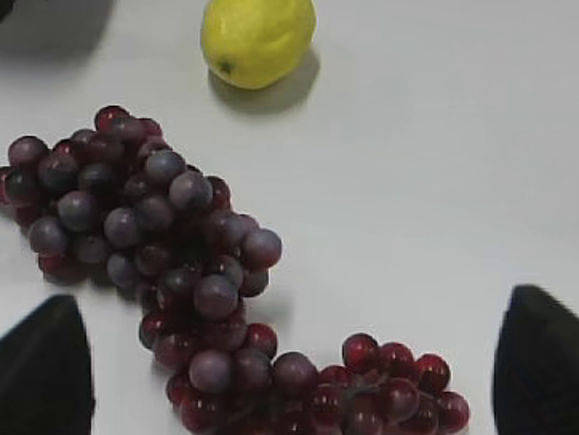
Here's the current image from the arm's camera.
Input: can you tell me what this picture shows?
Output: dark red and purple grapes and a yellow lemon sit on a white surface, with dark gripper fingers at the lower edges.
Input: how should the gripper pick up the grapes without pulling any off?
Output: gently, with a light grip
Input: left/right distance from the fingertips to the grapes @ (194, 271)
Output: That's 40 millimetres left.
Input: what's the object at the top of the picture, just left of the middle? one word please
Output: lemon
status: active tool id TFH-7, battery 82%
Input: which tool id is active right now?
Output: TFH-7
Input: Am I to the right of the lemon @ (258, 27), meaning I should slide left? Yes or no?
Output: yes
